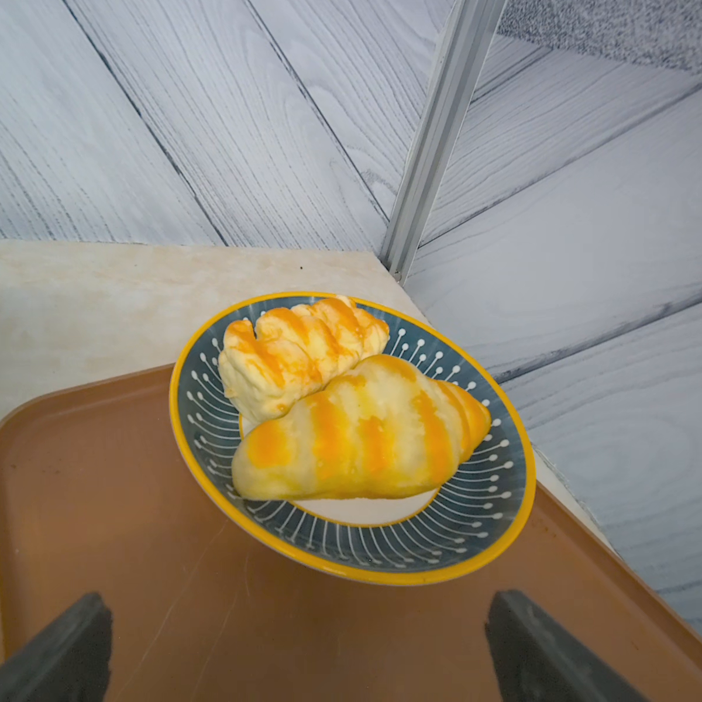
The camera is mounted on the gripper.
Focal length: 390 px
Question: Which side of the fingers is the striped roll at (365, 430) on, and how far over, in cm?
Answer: 2.7 centimetres to the right.

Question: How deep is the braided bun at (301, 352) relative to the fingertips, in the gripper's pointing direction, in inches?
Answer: ~5.3 inches.

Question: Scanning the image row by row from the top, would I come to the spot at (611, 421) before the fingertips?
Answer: Yes.

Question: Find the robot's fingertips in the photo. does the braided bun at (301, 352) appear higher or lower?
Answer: Higher.

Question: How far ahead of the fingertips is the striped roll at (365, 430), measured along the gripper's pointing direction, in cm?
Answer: ~8.8 centimetres.

